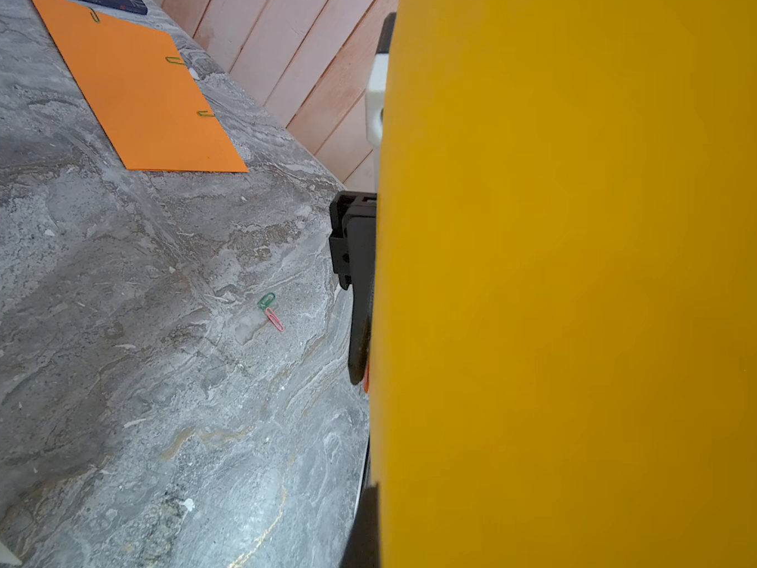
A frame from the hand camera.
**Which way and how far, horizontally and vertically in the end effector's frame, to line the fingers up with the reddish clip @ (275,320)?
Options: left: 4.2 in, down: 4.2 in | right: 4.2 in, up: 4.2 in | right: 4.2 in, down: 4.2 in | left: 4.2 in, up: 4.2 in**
left: 4.2 in, down: 4.2 in

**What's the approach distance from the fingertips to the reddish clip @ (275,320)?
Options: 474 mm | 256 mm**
256 mm

